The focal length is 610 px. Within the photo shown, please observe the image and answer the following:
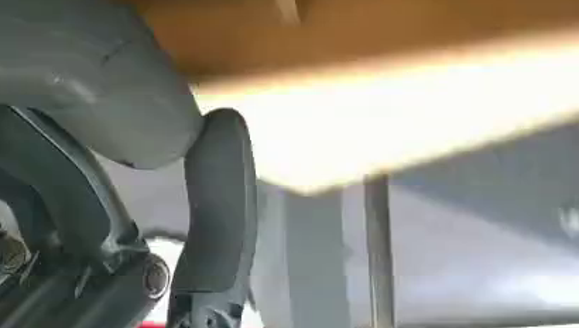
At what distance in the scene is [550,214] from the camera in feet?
11.281

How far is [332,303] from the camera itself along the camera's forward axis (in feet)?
4.536

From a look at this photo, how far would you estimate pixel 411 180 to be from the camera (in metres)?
2.866

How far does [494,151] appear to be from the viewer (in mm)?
2599

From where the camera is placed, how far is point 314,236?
4.650ft
